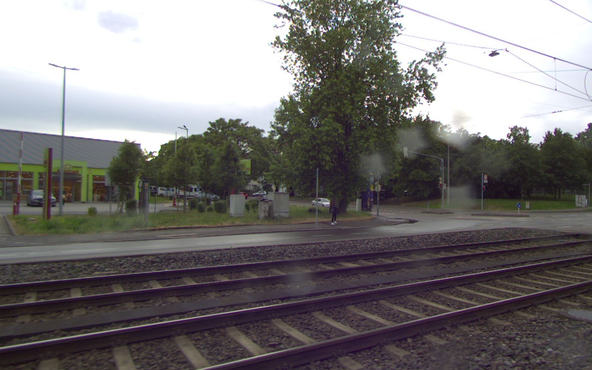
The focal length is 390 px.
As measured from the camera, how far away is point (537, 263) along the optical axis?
9.05m

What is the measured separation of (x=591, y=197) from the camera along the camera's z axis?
53.3 m

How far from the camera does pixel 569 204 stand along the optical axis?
45.8 metres

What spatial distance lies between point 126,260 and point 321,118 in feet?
66.9

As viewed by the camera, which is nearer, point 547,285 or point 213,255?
point 547,285

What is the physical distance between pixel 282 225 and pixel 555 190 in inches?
1963

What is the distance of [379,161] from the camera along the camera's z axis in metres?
25.9

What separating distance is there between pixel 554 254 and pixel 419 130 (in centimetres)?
5281

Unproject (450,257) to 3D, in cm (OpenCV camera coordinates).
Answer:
(405, 182, 1000)

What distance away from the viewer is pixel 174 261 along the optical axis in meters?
8.53

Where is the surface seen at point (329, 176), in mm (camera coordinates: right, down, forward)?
(2234, -504, 25893)

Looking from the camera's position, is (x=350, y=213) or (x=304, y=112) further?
(x=350, y=213)

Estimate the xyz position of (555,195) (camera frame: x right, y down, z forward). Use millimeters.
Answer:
(36122, 1371, 53131)

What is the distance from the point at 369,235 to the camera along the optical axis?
12657mm

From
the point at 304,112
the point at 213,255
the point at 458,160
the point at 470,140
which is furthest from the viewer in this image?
the point at 470,140

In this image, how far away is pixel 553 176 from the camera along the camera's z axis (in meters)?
50.9

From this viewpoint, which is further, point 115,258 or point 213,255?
point 213,255

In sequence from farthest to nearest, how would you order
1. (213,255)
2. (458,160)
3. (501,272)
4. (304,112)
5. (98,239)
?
1. (458,160)
2. (304,112)
3. (98,239)
4. (213,255)
5. (501,272)

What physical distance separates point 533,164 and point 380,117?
35270 mm

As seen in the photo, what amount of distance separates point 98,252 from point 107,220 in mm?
8792

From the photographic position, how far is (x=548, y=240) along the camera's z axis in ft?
47.8

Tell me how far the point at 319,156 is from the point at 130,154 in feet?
37.6

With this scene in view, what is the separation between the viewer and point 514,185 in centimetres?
5815
